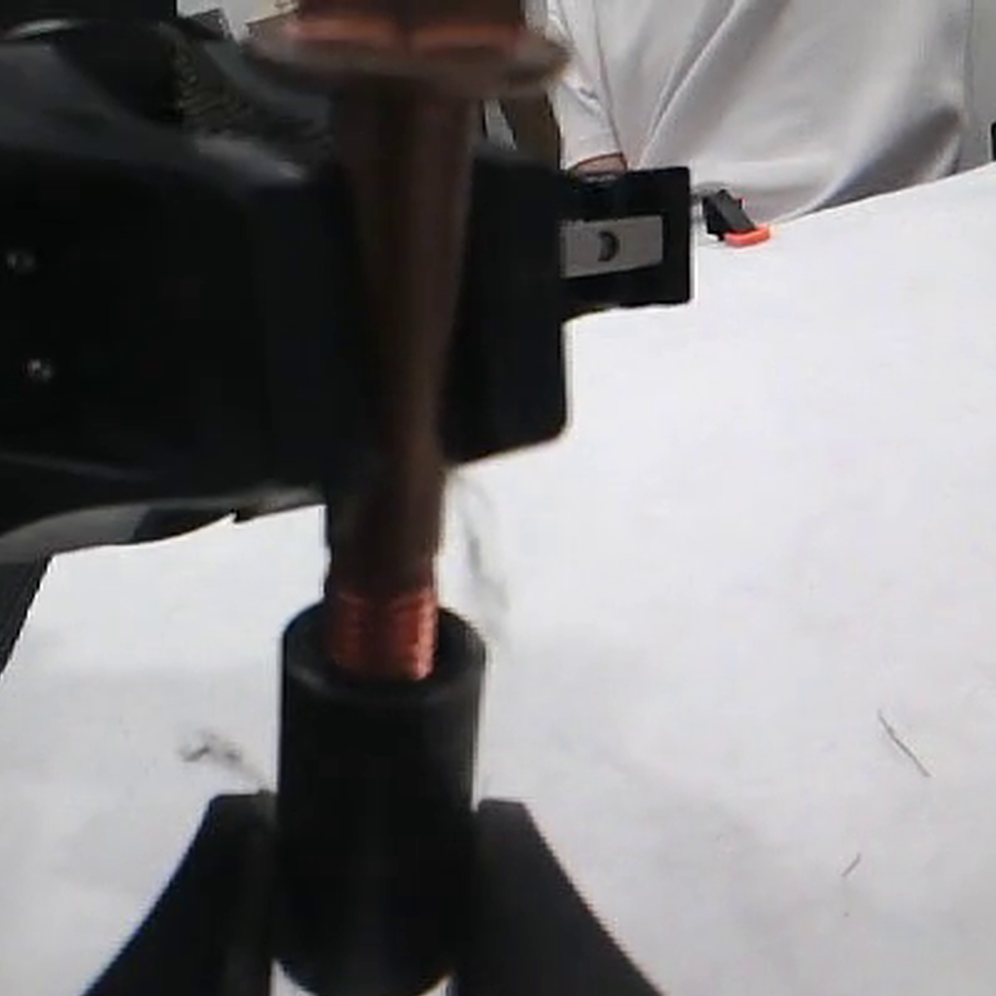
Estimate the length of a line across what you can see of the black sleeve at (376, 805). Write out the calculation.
True span ≈ 1.7 cm
Endpoints: (277, 801), (471, 810)
Span in pixels = √((471 − 277)² + (810 − 801)²) = 194 px
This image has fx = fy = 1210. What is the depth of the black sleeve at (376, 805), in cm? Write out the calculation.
Depth = focal length × true span ÷ span in pixels = 1210 × 1.7 ÷ 194 = 10.6 cm
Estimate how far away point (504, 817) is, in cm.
11.2
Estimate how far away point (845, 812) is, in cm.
26.0
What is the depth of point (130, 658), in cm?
40.2
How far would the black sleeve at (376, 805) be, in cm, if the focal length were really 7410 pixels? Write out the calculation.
Depth = focal length × true span ÷ span in pixels = 7410 × 1.7 ÷ 194 = 64.9 cm
